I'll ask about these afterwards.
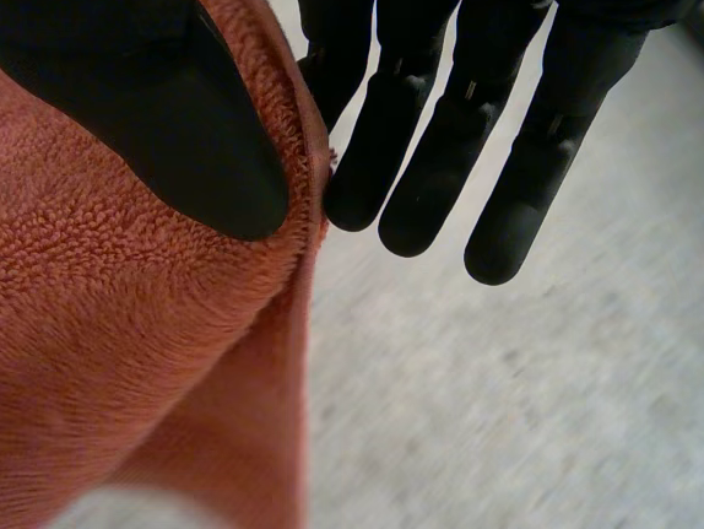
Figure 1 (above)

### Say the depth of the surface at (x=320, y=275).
59.4 cm

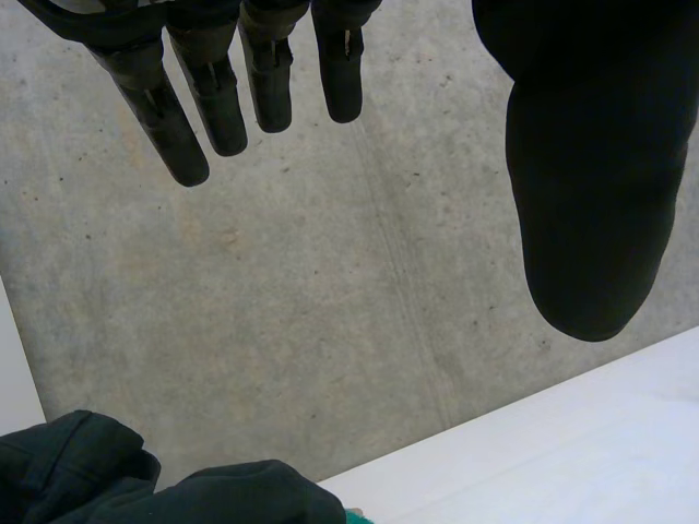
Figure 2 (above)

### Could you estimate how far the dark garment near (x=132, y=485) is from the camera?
29.5 cm

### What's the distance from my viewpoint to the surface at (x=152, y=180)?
65.2 cm

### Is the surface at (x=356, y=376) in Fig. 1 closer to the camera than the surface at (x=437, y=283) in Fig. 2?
yes

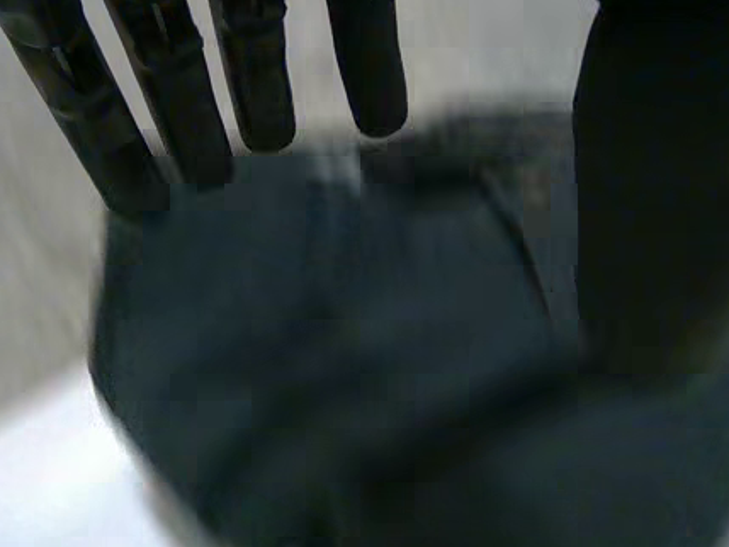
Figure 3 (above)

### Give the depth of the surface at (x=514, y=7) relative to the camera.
99.4 cm

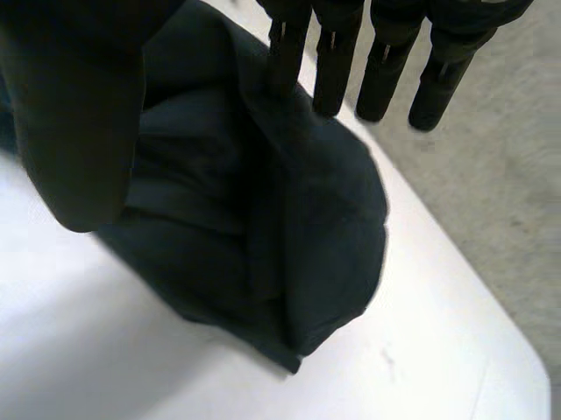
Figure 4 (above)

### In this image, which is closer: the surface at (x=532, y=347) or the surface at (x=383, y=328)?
the surface at (x=383, y=328)

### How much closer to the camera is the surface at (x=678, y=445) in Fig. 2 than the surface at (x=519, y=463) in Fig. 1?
11.1 cm

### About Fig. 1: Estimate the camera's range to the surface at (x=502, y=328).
65.6 cm

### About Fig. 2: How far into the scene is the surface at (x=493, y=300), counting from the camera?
74.4 cm

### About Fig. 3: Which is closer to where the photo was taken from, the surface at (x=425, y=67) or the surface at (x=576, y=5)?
the surface at (x=425, y=67)

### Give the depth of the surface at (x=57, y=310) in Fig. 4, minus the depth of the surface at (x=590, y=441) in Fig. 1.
-44.4 cm

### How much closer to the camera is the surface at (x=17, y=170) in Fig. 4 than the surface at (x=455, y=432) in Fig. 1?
35.3 cm

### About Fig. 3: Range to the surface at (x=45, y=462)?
49.6 cm

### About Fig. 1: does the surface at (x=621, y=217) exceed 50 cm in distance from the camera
yes

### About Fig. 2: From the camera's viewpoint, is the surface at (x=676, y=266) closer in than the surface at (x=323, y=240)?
no

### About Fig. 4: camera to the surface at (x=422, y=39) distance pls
62.1 cm

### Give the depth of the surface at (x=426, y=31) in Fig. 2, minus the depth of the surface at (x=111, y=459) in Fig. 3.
29.2 cm

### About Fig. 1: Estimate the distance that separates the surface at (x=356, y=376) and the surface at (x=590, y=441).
33.9 cm

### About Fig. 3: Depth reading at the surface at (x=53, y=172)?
64.7 cm

